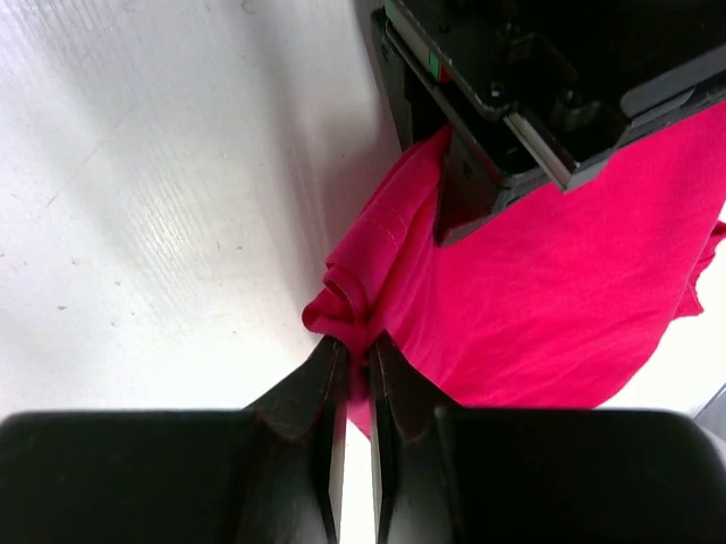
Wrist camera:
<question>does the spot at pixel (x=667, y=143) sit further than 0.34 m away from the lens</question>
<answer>nope</answer>
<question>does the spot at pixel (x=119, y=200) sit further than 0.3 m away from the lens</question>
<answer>nope</answer>
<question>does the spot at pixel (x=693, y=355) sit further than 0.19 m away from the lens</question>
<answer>yep</answer>
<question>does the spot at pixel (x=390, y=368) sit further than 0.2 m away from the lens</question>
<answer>nope</answer>
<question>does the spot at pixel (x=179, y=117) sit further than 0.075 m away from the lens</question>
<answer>yep</answer>
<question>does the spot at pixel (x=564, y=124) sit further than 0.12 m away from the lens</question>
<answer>nope</answer>
